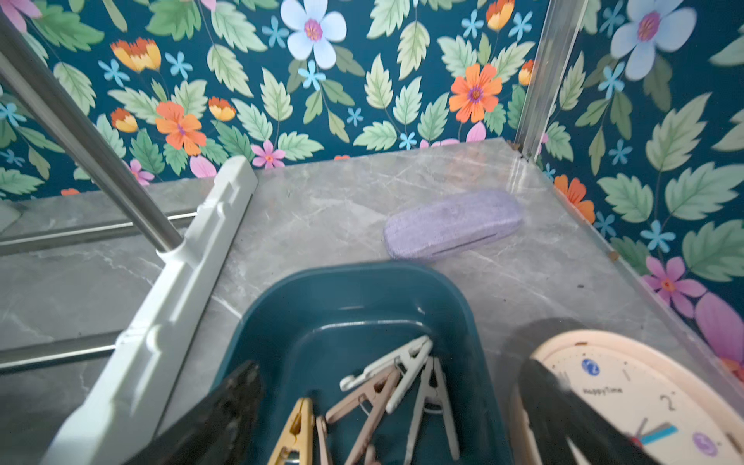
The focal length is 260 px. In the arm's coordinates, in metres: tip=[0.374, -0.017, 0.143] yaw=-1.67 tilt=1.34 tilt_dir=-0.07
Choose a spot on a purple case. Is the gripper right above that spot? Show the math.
Purple case: at (451, 225)
Going straight down, the gripper lands at: (401, 455)
Gap right in the picture ≈ 0.060 m
Gap up in the picture ≈ 0.171 m
Picture right, in the arm's axes = (cos(yaw), sin(yaw)) = (cos(-1.67), sin(-1.67)) = (-0.099, -0.995)
Picture up, in the arm's axes = (-sin(yaw), cos(yaw)) = (0.995, -0.099)
Move = gap right × picture right + gap up × picture up = 0.060 × (-0.099, -0.995) + 0.171 × (0.995, -0.099) = (0.164, -0.077) m
Target = tip + move = (0.374, -0.017) + (0.164, -0.077) = (0.538, -0.094) m
Distance to move = √(0.164² + (-0.077)²) = 0.181 m
Lined up (within 0.02 m)? 0.181 ≥ 0.02, so no
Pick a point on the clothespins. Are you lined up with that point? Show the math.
Clothespins: at (386, 398)
Going straight down, the gripper lands at: (401, 455)
Gap right in the picture ≈ -0.009 m
Gap up in the picture ≈ 0.027 m
Picture right, in the arm's axes = (cos(yaw), sin(yaw)) = (cos(-1.67), sin(-1.67)) = (-0.099, -0.995)
Picture up, in the arm's axes = (-sin(yaw), cos(yaw)) = (0.995, -0.099)
Move = gap right × picture right + gap up × picture up = -0.009 × (-0.099, -0.995) + 0.027 × (0.995, -0.099) = (0.028, 0.006) m
Target = tip + move = (0.374, -0.017) + (0.028, 0.006) = (0.402, -0.011) m
Distance to move = √(0.028² + 0.006²) = 0.029 m
Lined up (within 0.02 m)? 0.029 ≥ 0.02, so no
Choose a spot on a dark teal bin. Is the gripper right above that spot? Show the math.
Dark teal bin: at (347, 305)
Going straight down, the gripper lands at: (401, 455)
Gap right in the picture ≈ -0.041 m
Gap up in the picture ≈ 0.090 m
Picture right, in the arm's axes = (cos(yaw), sin(yaw)) = (cos(-1.67), sin(-1.67)) = (-0.099, -0.995)
Picture up, in the arm's axes = (-sin(yaw), cos(yaw)) = (0.995, -0.099)
Move = gap right × picture right + gap up × picture up = -0.041 × (-0.099, -0.995) + 0.090 × (0.995, -0.099) = (0.094, 0.032) m
Target = tip + move = (0.374, -0.017) + (0.094, 0.032) = (0.468, 0.015) m
Distance to move = √(0.094² + 0.032²) = 0.099 m
Lined up (within 0.02 m)? 0.099 ≥ 0.02, so no
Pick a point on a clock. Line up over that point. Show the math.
Clock: at (628, 386)
Going straight down, the gripper lands at: (401, 455)
Gap right in the picture ≈ 0.144 m
Gap up in the picture ≈ 0.026 m
Picture right, in the arm's axes = (cos(yaw), sin(yaw)) = (cos(-1.67), sin(-1.67)) = (-0.099, -0.995)
Picture up, in the arm's axes = (-sin(yaw), cos(yaw)) = (0.995, -0.099)
Move = gap right × picture right + gap up × picture up = 0.144 × (-0.099, -0.995) + 0.026 × (0.995, -0.099) = (0.012, -0.146) m
Target = tip + move = (0.374, -0.017) + (0.012, -0.146) = (0.386, -0.163) m
Distance to move = √(0.012² + (-0.146)²) = 0.146 m
Lined up before moving (within 0.02 m)? 0.146 ≥ 0.02, so no
